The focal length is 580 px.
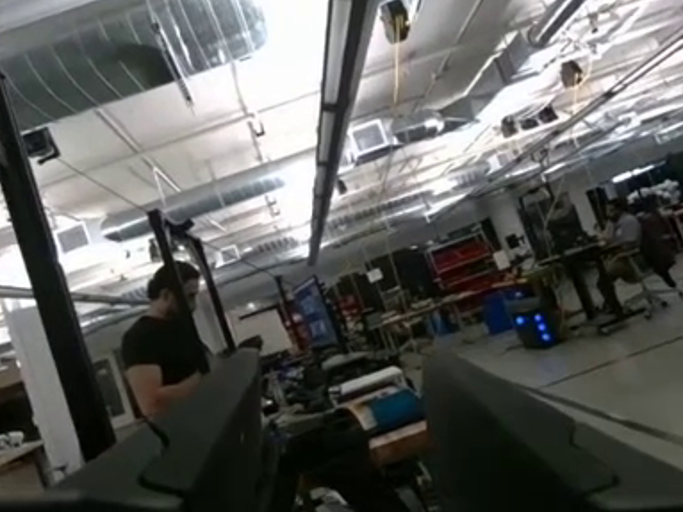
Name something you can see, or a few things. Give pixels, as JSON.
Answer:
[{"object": "person", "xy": [161, 352]}]

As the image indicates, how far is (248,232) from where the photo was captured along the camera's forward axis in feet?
19.207

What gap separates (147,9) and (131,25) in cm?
11.1

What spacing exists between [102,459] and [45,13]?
2451mm

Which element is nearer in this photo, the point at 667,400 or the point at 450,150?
the point at 667,400

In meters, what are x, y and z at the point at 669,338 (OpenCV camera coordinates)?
(2.778, 0.703, 5.118)

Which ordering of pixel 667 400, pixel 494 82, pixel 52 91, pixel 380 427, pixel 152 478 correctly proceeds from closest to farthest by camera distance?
pixel 152 478, pixel 380 427, pixel 52 91, pixel 667 400, pixel 494 82

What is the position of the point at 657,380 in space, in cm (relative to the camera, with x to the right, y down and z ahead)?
(220.7, 88.1, 420.9)

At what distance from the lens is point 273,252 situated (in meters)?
5.932

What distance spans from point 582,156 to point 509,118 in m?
0.829

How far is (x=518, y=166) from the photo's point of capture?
608.8 centimetres

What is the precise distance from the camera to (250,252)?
19.389 ft

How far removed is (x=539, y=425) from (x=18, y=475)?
5820 millimetres

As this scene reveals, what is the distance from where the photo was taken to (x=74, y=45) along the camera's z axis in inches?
96.31

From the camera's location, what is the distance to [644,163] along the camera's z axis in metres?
6.121

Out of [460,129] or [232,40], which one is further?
[460,129]

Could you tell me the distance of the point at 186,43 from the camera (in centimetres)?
261.5

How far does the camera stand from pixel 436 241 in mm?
6199
